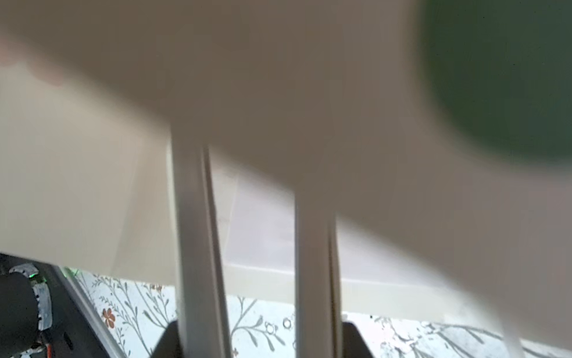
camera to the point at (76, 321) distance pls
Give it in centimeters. 32.3 centimeters
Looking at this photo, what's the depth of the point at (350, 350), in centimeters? 8.6 centimeters
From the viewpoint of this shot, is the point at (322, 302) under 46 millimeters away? No
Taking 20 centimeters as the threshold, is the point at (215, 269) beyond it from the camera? No
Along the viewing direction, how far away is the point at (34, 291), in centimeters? 32.7 centimeters
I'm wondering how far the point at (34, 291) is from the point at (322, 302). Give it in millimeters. 323 millimeters
